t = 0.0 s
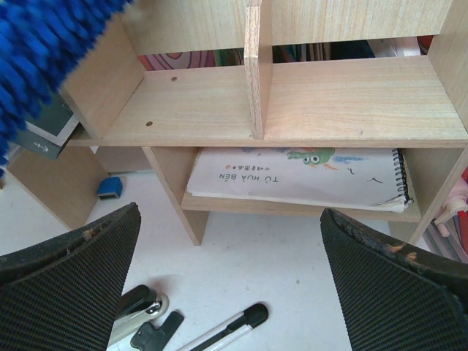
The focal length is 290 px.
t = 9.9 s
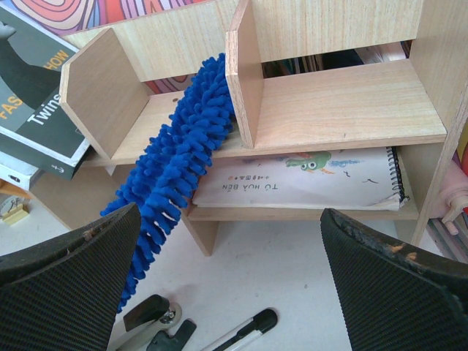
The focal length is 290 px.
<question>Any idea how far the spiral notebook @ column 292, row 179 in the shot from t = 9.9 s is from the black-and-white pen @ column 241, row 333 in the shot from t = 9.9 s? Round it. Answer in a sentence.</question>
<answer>It comes to 0.23 meters.</answer>
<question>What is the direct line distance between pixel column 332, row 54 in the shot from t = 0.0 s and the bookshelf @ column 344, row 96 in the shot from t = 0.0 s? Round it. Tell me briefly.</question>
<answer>About 0.21 meters.</answer>
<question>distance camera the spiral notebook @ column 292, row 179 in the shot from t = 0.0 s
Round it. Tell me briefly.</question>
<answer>0.39 meters, roughly.</answer>
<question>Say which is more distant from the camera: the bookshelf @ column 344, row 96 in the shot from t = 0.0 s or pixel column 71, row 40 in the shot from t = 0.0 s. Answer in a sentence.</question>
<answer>The bookshelf @ column 344, row 96 in the shot from t = 0.0 s is more distant.</answer>
